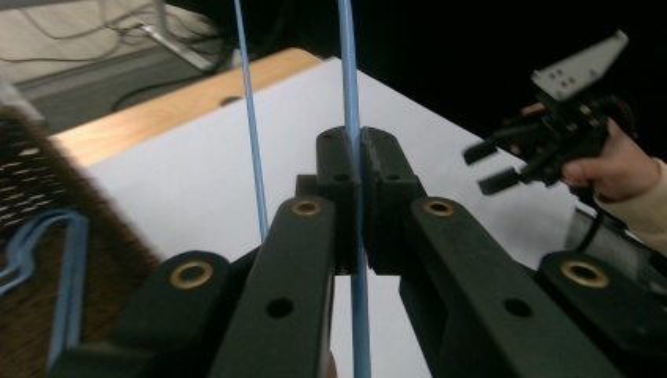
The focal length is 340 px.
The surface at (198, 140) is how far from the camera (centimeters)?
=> 45.6 centimeters.
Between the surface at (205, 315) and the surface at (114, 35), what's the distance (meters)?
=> 2.270 meters.
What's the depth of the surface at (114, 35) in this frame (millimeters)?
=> 1815 millimeters.
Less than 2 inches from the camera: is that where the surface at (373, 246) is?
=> No.
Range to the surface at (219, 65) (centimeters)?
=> 178.6 centimeters.
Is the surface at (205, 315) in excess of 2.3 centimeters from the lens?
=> Yes.
